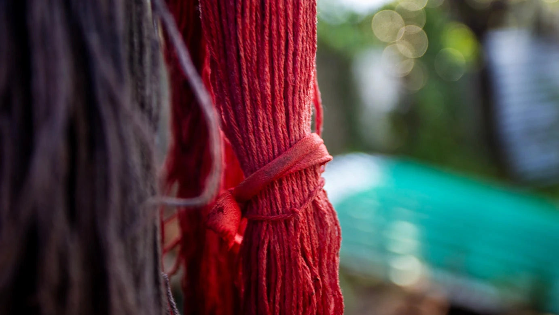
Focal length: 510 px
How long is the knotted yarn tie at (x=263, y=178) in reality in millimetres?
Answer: 65 millimetres
